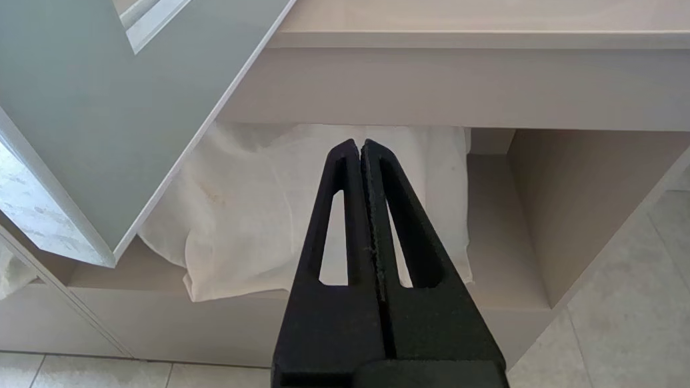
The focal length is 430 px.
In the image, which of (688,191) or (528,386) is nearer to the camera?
(528,386)

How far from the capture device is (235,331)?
85.0 cm

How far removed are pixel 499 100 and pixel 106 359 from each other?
1.095m

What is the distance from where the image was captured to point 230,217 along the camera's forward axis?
665 millimetres

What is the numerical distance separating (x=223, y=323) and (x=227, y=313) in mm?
56

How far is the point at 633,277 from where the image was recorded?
3.856 ft

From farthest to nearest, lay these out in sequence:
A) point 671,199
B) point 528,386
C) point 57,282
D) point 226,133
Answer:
point 671,199
point 528,386
point 57,282
point 226,133

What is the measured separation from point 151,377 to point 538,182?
3.139 feet

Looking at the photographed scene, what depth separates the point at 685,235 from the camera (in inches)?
48.86

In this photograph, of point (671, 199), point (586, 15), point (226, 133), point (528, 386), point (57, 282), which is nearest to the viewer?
point (586, 15)

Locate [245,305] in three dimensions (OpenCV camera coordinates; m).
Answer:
(-0.174, 0.191, 0.749)

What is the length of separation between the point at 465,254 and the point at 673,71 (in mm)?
457

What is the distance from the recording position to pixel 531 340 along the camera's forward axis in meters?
0.813

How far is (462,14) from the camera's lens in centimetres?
34.6

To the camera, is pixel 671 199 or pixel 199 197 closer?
pixel 199 197

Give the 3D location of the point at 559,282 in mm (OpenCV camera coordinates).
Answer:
(329, 135, 689)

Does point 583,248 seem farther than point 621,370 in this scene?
No

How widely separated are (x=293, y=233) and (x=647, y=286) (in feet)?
3.319

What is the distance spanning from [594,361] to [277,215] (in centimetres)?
87.9

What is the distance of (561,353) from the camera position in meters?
1.071

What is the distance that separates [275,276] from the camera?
0.708 m

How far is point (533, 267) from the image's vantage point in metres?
0.760

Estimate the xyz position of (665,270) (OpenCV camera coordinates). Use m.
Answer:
(0.843, 0.200, 1.189)
